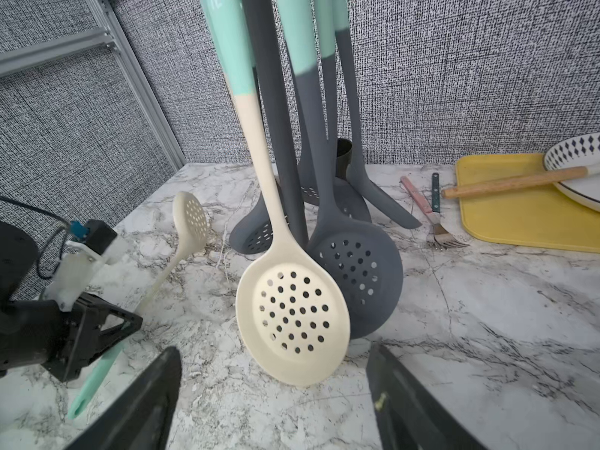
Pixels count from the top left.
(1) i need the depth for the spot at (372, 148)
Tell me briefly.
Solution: The depth is 24.5 inches.
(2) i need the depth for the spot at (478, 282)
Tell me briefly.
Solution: The depth is 14.5 inches.
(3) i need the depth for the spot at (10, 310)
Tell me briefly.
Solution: The depth is 7.5 inches.
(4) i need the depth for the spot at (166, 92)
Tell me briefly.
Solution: The depth is 29.3 inches.
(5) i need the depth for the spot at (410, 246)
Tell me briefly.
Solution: The depth is 17.1 inches.
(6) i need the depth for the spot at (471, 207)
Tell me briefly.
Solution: The depth is 18.1 inches.
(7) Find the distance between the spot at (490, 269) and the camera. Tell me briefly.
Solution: I'd estimate 14.9 inches.
